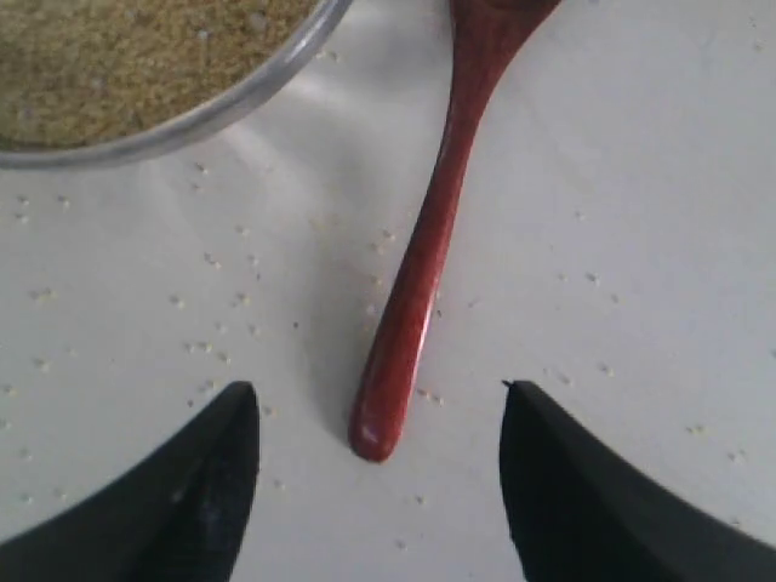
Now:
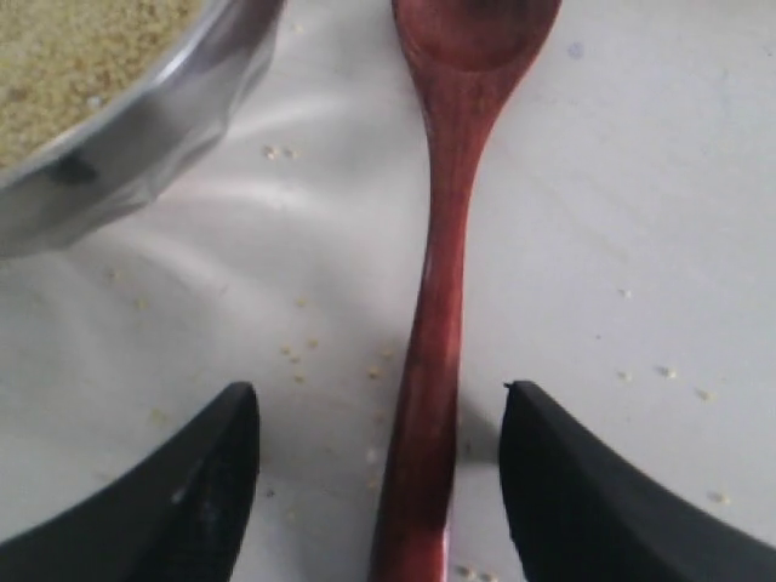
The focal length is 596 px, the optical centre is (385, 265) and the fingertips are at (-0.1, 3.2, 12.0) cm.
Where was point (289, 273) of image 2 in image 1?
[323, 160]
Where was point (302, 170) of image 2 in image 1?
[345, 72]
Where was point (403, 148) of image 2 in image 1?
[431, 65]
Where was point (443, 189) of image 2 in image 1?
[458, 115]
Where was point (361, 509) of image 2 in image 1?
[358, 343]
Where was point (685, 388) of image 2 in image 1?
[604, 293]
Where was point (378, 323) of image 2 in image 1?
[389, 211]
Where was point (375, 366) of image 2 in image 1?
[382, 244]
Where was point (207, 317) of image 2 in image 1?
[256, 188]
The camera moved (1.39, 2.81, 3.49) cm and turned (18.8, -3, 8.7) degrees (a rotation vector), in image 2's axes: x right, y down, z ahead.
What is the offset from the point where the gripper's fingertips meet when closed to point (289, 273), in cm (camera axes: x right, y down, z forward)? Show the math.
In image 1: (323, 160)
Lens distortion: small
Without the rotation = (323, 160) rotated by (-18.8, 3, -8.7) degrees = (354, 365)
Disparity in y = 365 - 273 = 92 px
Pixels from centre = 365 - 265 = 100 px
Depth = (focal length × move down - pixels from centre × move ahead) / disparity = (596 × 2.81 - 100 × 3.49) / 92 = (1674.76 - 349) / 92 = 1325.76 / 92 = 14.4 cm
Right of the camera = (x - centre x) × depth / focal length = (289 - 385) × 14.4 / 596 = -2.3 cm
Down from the camera = (y - centre y) × depth / focal length = (273 - 265) × 14.4 / 596 = 0.2 cm
Offset = (right, down, depth) - fingertips = (-2.3, 0.2, 14.4) - (-0.1, 3.2, 12.0) = (-2.2, -3.0, 2.4) cm
Between the fingers? no
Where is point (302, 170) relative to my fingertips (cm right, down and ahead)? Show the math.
In image 1: (345, 72)
Lens distortion: small
Without the rotation = (345, 72) rotated by (-18.8, 3, -8.7) degrees = (365, 279)
Disparity in y = 279 - 170 = 109 px
Pixels from centre = 279 - 265 = 14 px
Depth = (focal length × move down - pixels from centre × move ahead) / disparity = (596 × 2.81 - 14 × 3.49) / 109 = (1674.76 - 48.86) / 109 = 1625.9 / 109 = 14.9 cm
Right of the camera = (x - centre x) × depth / focal length = (302 - 385) × 14.9 / 596 = -2.1 cm
Down from the camera = (y - centre y) × depth / focal length = (170 - 265) × 14.9 / 596 = -2.4 cm
Offset = (right, down, depth) - fingertips = (-2.1, -2.4, 14.9) - (-0.1, 3.2, 12.0) = (-2.0, -5.6, 2.9) cm
Between the fingers? no
